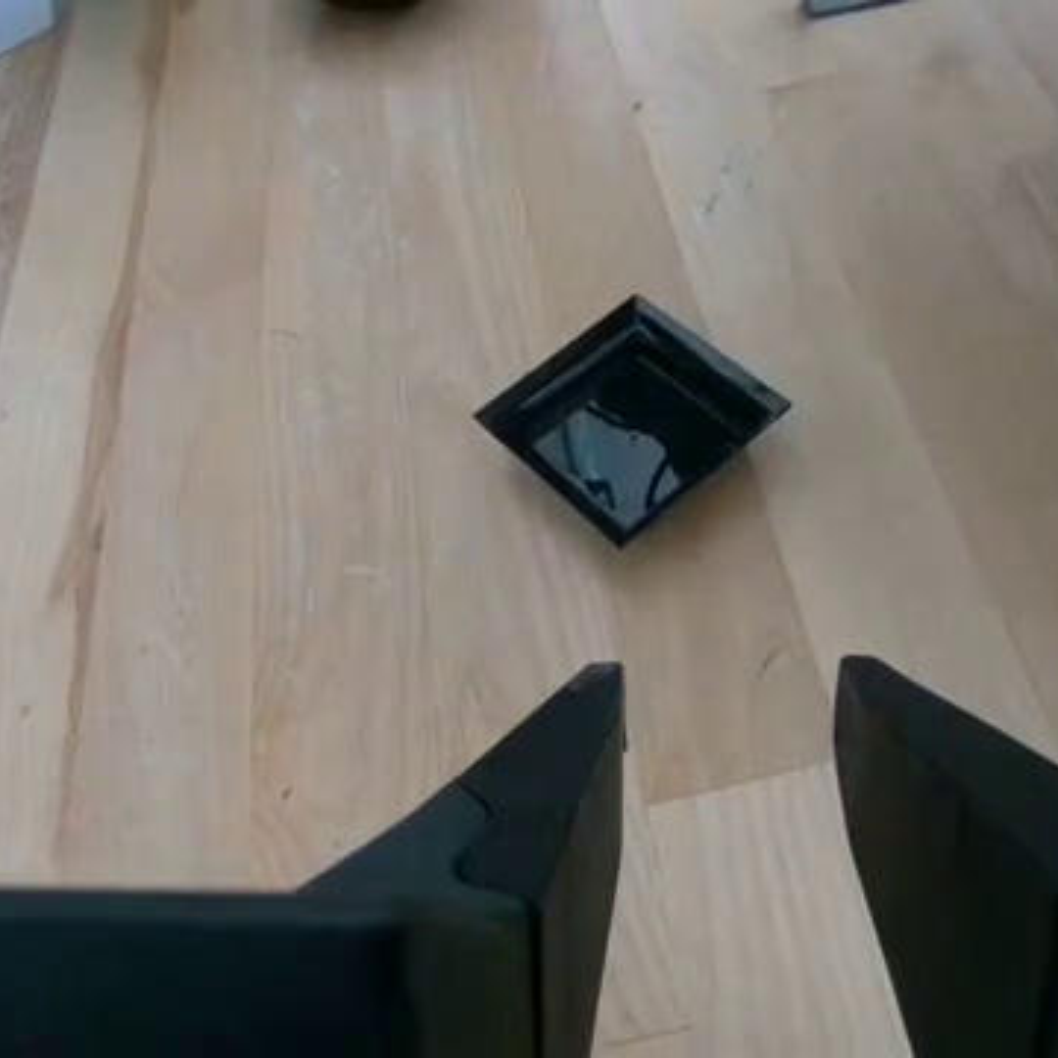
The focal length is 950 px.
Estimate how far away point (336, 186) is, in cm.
35.0
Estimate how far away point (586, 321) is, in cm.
30.0
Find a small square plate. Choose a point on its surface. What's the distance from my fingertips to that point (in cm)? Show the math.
Where the fingertips would meet: pixel (720, 698), depth ≈ 10.9 cm
Small square plate: pixel (633, 418), depth ≈ 26.7 cm
Ahead = object depth - fingertip depth = 26.7 - 10.9 = 15.8 cm
Right of the fingertips ≈ -0.9 cm
Down from the fingertips ≈ -5.1 cm
Distance = √(ahead² + right² + down²) = √(15.8² + (-0.9)² + (-5.1)²) = 16.6 cm
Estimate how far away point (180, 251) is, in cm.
34.0
